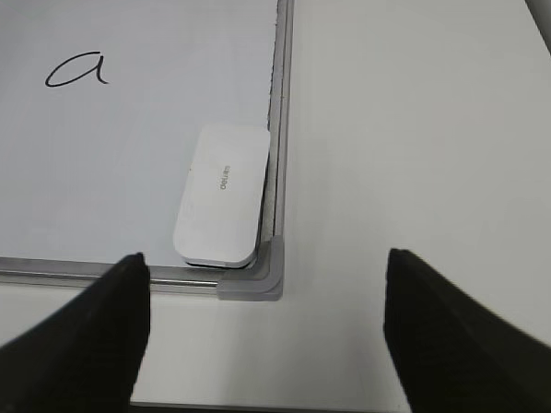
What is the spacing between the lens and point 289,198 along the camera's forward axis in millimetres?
377

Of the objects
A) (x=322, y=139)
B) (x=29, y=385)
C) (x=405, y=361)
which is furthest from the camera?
(x=322, y=139)

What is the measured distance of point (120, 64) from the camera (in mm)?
465

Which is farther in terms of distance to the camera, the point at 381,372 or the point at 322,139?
the point at 322,139

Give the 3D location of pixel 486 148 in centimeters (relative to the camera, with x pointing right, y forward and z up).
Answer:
(18.7, 40.4, 5.1)

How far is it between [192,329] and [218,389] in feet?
0.14

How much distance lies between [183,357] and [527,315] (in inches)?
9.35

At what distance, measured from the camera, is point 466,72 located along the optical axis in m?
0.46

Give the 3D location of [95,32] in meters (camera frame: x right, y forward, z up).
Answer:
(-0.199, 0.493, 0.192)

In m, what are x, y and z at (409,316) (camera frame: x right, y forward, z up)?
(0.031, 0.105, -0.025)

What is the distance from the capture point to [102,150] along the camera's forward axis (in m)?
0.40

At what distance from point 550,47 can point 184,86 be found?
40.3 cm

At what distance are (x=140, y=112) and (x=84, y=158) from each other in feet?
0.23

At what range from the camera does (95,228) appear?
0.36 meters

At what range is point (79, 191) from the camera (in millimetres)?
377

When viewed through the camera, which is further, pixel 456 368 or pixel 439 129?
pixel 439 129

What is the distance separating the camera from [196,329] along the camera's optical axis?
1.043ft

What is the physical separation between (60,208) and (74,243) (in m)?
0.04

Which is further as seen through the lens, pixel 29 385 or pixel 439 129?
pixel 439 129

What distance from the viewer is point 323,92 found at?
0.45 m

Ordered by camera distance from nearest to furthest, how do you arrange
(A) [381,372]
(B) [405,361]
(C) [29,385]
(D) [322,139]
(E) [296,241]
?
(C) [29,385]
(B) [405,361]
(A) [381,372]
(E) [296,241]
(D) [322,139]

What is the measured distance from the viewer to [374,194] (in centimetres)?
37.9

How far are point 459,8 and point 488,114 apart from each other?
0.556 feet
